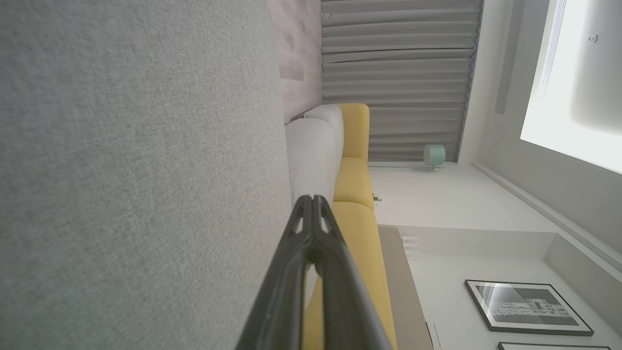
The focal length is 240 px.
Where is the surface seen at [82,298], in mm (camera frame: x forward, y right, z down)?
(102, -103, 51)

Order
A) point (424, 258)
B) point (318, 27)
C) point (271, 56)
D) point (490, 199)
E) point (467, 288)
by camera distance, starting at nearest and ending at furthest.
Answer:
point (271, 56), point (467, 288), point (424, 258), point (490, 199), point (318, 27)

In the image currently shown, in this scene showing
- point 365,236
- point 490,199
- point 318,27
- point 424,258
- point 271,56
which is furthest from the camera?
point 318,27

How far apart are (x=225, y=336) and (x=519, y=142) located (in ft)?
11.283

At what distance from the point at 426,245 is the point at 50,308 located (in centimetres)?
225.2

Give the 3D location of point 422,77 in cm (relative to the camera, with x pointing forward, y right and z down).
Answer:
(321.0, 152.8, -148.3)

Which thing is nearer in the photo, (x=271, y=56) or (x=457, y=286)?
(x=271, y=56)

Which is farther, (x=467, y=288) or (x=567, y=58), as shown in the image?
(x=567, y=58)

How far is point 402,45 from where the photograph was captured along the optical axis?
3.102 m

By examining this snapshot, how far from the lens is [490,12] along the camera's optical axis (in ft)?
9.042

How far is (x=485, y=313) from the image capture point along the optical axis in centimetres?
146.7

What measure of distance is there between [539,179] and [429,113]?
1.575m

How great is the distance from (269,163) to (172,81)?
0.567 ft

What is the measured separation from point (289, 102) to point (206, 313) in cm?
169.9

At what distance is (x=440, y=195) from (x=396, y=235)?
962 mm

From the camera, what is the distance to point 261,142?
0.284m

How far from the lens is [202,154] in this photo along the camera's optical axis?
178mm

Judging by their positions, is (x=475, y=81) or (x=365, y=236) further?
(x=475, y=81)

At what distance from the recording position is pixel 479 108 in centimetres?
317.1

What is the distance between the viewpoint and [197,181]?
0.172 meters

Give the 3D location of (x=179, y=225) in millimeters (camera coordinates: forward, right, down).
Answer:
(155, -87, 27)

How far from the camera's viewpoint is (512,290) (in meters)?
1.602

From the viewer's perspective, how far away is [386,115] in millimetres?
3473
